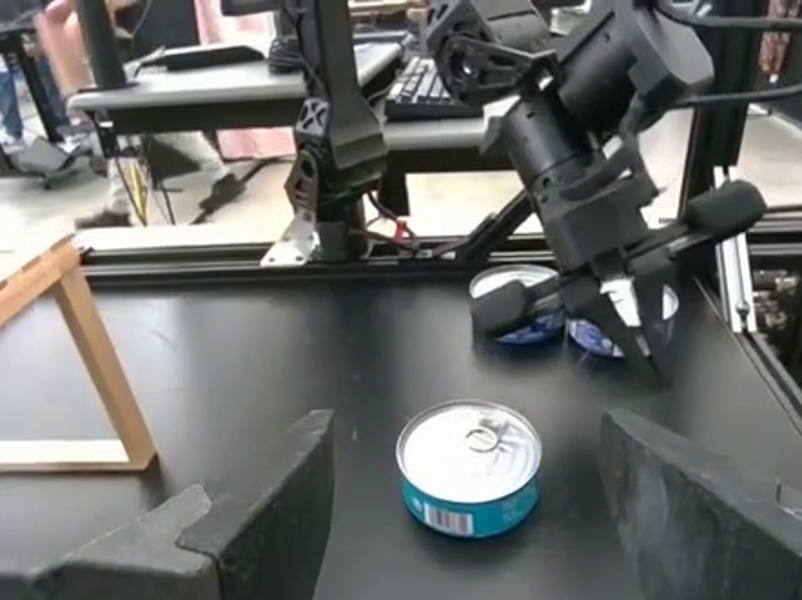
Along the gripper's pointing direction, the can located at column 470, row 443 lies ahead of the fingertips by 22 centimetres.
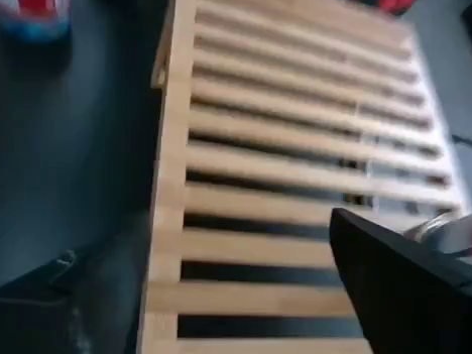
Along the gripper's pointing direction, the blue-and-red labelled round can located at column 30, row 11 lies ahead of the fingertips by 29 centimetres.
